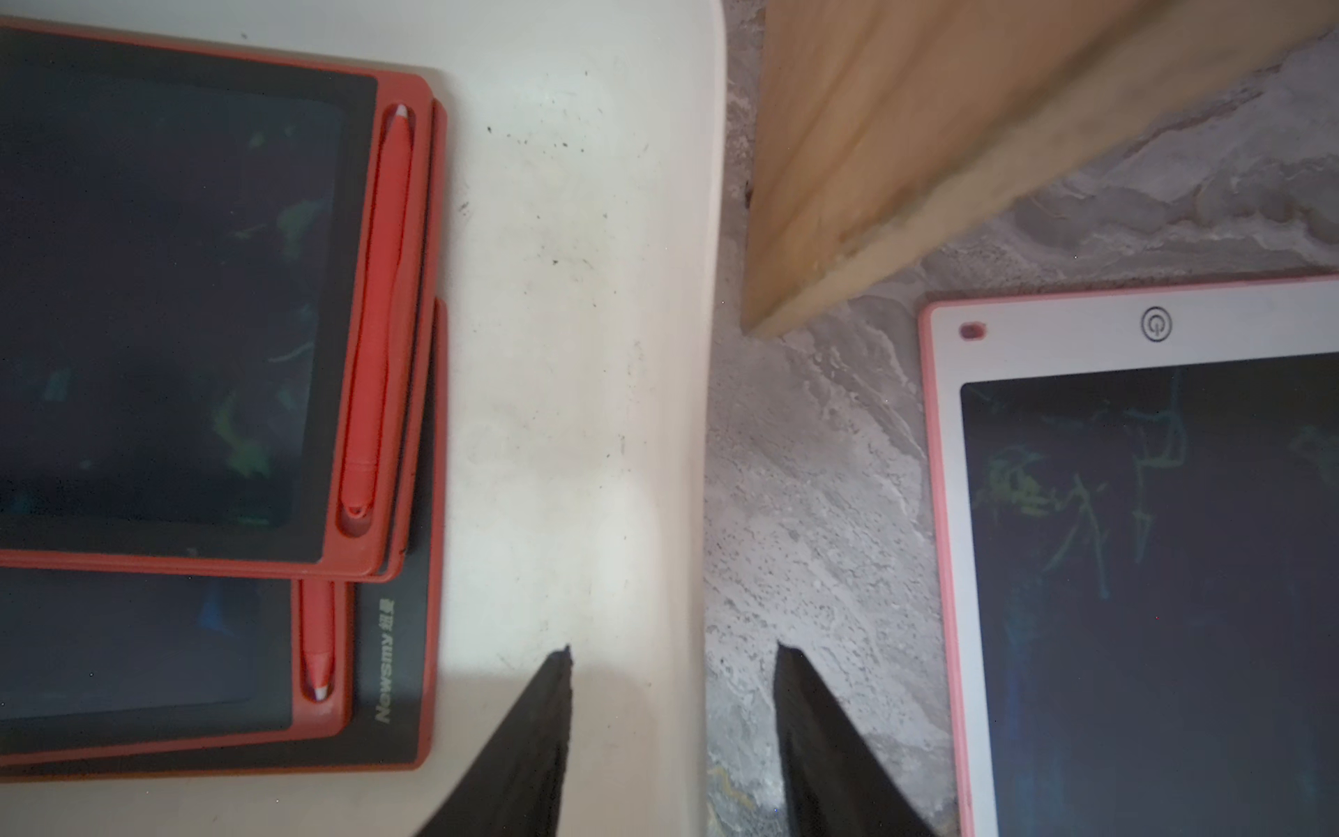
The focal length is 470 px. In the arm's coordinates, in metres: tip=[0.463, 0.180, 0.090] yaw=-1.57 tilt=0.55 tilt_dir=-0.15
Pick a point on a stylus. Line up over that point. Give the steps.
Stylus: pixel (397, 146)
Where the gripper would land: (654, 584)
Offset right in the image ~ -0.082 m
Offset up in the image ~ 0.130 m
Image right, in the arm's axes = (cos(yaw), sin(yaw)) = (cos(-1.57), sin(-1.57)) = (0.001, -1.000)
Image up, in the arm's axes = (-sin(yaw), cos(yaw)) = (1.000, 0.001)
Move = offset right * image right + offset up * image up = -0.082 * (0.001, -1.000) + 0.130 * (1.000, 0.001) = (0.130, 0.082) m
Target = tip + move = (0.463, 0.180) + (0.130, 0.082) = (0.593, 0.262) m
Distance to move = sqrt(0.130**2 + 0.082**2) = 0.154 m
Already lined up (within 0.02 m)? 0.154 >= 0.02, so no
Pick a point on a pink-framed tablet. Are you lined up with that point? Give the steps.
Pink-framed tablet: pixel (1132, 420)
Where the gripper would land: (654, 584)
Offset right in the image ~ 0.183 m
Offset up in the image ~ 0.055 m
Image right, in the arm's axes = (cos(yaw), sin(yaw)) = (cos(-1.57), sin(-1.57)) = (0.001, -1.000)
Image up, in the arm's axes = (-sin(yaw), cos(yaw)) = (1.000, 0.001)
Move = offset right * image right + offset up * image up = 0.183 * (0.001, -1.000) + 0.055 * (1.000, 0.001) = (0.055, -0.183) m
Target = tip + move = (0.463, 0.180) + (0.055, -0.183) = (0.518, -0.003) m
Distance to move = sqrt(0.055**2 + (-0.183)**2) = 0.191 m
Lined up (within 0.02 m)? 0.191 >= 0.02, so no
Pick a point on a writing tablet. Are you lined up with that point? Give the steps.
Writing tablet: pixel (188, 161)
Where the gripper would land: (654, 584)
Offset right in the image ~ -0.142 m
Offset up in the image ~ 0.123 m
Image right, in the arm's axes = (cos(yaw), sin(yaw)) = (cos(-1.57), sin(-1.57)) = (0.001, -1.000)
Image up, in the arm's axes = (-sin(yaw), cos(yaw)) = (1.000, 0.001)
Move = offset right * image right + offset up * image up = -0.142 * (0.001, -1.000) + 0.123 * (1.000, 0.001) = (0.123, 0.142) m
Target = tip + move = (0.463, 0.180) + (0.123, 0.142) = (0.586, 0.322) m
Distance to move = sqrt(0.123**2 + 0.142**2) = 0.188 m
Lined up (within 0.02 m)? 0.188 >= 0.02, so no
